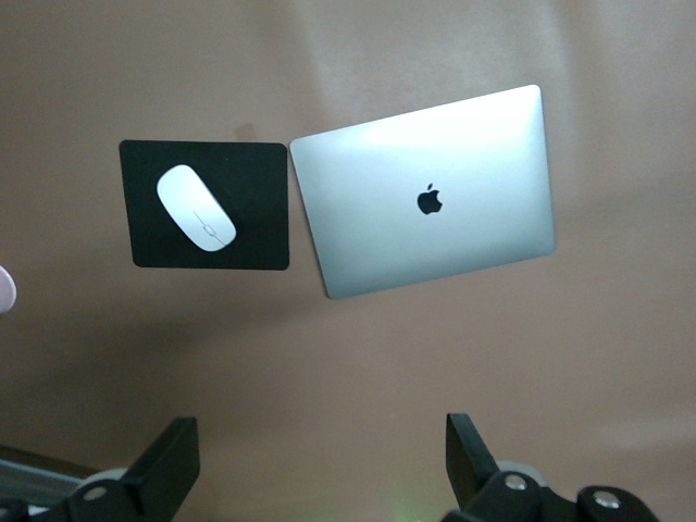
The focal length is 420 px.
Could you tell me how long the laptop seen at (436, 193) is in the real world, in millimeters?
304mm

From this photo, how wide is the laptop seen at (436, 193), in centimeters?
21.1cm

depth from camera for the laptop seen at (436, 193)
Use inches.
20.7in

